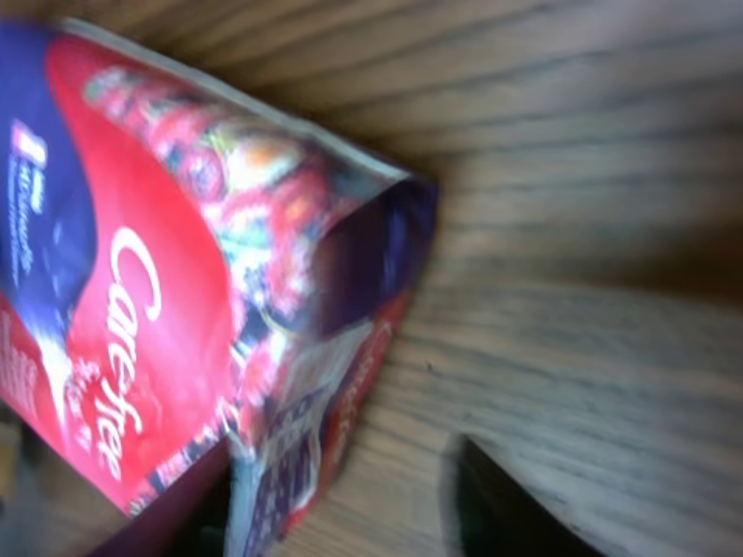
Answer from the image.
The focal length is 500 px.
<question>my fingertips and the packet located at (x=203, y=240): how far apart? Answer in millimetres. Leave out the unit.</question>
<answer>49</answer>
